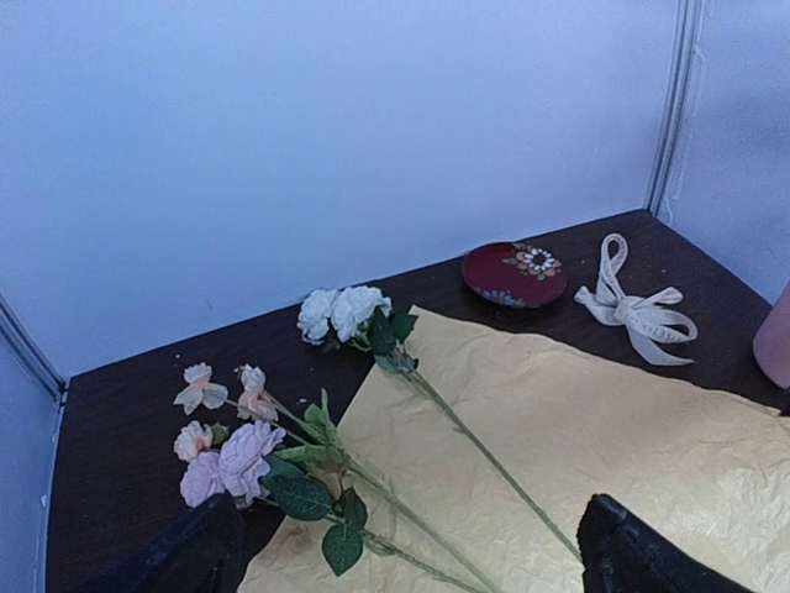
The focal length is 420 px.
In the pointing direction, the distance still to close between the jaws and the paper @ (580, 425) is 25.8 cm.
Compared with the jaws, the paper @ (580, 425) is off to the right.
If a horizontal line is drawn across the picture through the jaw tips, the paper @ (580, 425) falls above it.
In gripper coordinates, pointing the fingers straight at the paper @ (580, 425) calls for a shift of 18.3 cm to the right and 19.4 cm down.
